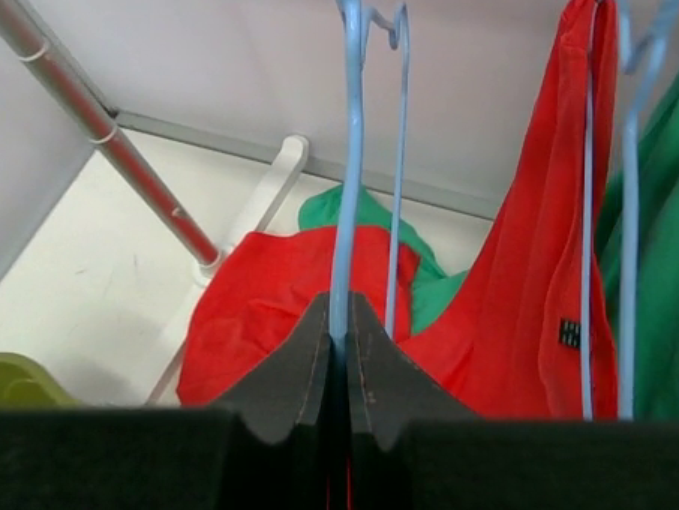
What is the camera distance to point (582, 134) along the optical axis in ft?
1.019

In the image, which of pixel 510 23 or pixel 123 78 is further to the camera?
pixel 123 78

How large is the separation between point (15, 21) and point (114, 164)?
0.442 ft

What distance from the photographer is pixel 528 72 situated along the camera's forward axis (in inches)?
18.36

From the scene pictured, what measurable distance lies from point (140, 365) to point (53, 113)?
1.346ft

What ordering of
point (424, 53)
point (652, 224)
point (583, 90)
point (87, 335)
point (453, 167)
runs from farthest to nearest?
point (87, 335) → point (453, 167) → point (424, 53) → point (652, 224) → point (583, 90)

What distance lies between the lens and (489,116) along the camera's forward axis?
52.9 cm

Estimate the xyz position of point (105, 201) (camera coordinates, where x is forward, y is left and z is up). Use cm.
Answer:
(76.5, 30.6, 7.0)

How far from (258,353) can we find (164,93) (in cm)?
38.5

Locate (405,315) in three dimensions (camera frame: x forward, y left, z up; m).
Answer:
(0.561, -0.063, -0.058)

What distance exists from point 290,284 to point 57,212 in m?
0.375

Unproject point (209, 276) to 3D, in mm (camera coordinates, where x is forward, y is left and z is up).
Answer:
(633, 140, -23)

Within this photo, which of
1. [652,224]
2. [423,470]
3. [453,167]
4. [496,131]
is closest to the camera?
[423,470]

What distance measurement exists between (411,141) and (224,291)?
0.252 meters

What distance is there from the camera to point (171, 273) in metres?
0.684

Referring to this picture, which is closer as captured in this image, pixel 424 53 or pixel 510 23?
pixel 510 23

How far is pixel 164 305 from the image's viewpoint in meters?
0.665

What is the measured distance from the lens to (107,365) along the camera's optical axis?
645 mm

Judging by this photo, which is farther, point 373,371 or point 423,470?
point 373,371

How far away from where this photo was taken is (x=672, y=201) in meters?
0.316

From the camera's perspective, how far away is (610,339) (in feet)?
1.089

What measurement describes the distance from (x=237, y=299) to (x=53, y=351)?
238mm

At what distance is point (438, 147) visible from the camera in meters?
0.603
